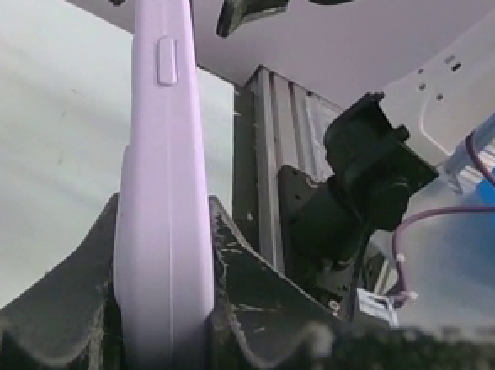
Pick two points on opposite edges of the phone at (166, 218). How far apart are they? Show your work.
Physical span ≈ 1.3 cm
Opposite edges: (118, 218), (209, 218)
Span in the image = 209 - 118 = 91 px
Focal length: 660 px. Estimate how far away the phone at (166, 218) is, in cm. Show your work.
Distance = focal length * physical span / span in the image = 660 * 1.3 / 91 = 9.4 cm
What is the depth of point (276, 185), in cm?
66.1
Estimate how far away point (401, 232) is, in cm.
70.6
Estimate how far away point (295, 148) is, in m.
0.745
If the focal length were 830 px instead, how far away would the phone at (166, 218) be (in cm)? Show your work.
Distance = focal length * physical span / span in the image = 830 * 1.3 / 91 = 11.9 cm
